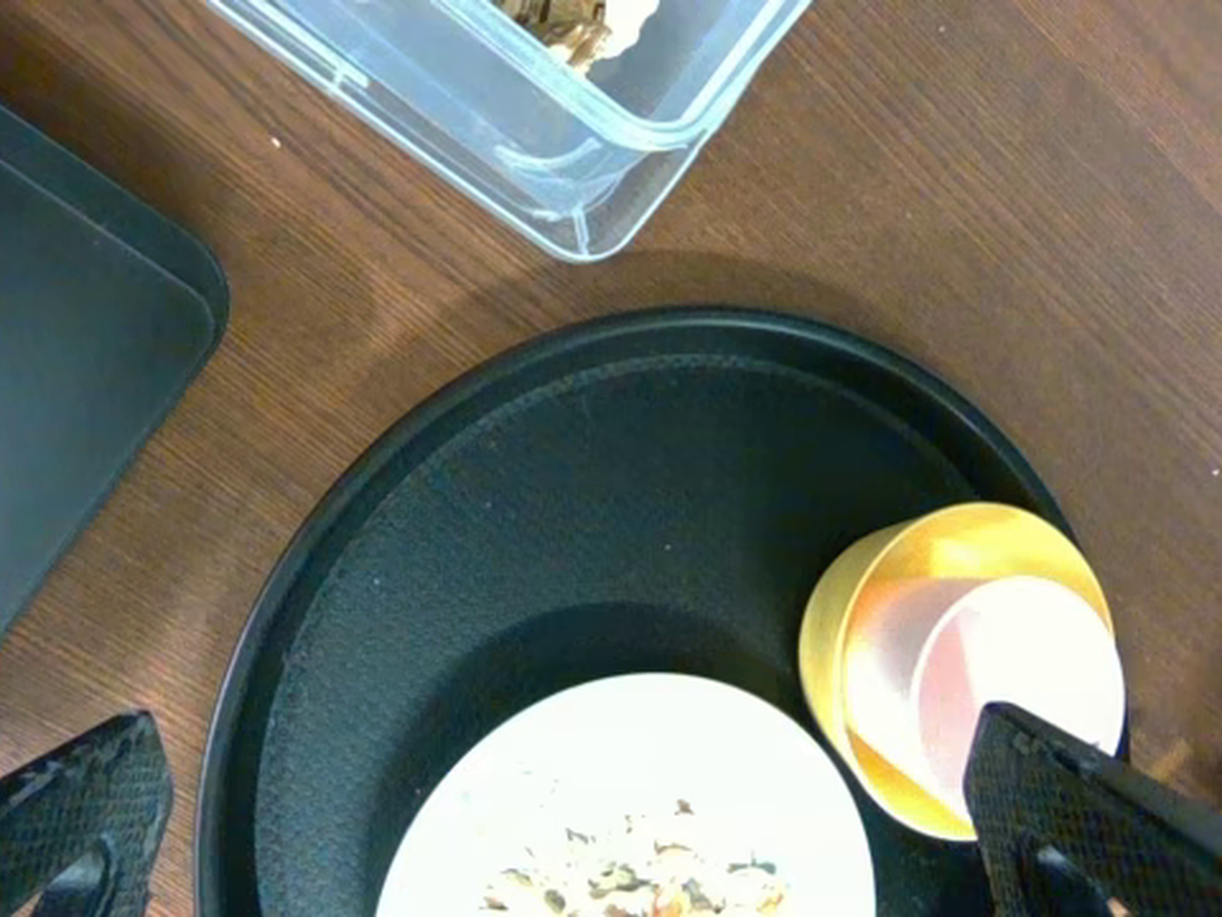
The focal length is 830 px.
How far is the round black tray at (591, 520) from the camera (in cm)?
30.5
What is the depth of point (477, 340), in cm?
30.3
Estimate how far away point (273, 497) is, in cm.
28.2
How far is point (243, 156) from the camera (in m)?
0.28
